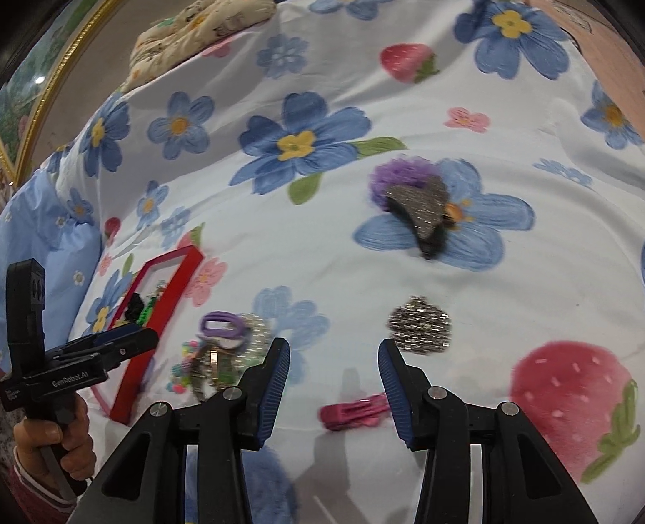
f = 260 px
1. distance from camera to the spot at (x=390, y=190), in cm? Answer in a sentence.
Measured from the camera, the spot at (x=390, y=190) is 25.0 centimeters away.
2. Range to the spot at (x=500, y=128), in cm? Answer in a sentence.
From the lens, the spot at (x=500, y=128) is about 29.8 centimeters away.
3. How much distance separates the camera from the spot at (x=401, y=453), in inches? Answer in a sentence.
In this image, the depth of the spot at (x=401, y=453) is roughly 4.4 inches.
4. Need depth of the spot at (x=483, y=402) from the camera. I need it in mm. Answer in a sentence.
The range from the camera to the spot at (x=483, y=402) is 112 millimeters.
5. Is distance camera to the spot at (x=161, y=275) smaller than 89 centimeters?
yes
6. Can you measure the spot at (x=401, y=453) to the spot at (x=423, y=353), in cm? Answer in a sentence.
The Euclidean distance from the spot at (x=401, y=453) to the spot at (x=423, y=353) measures 6.9 centimeters.
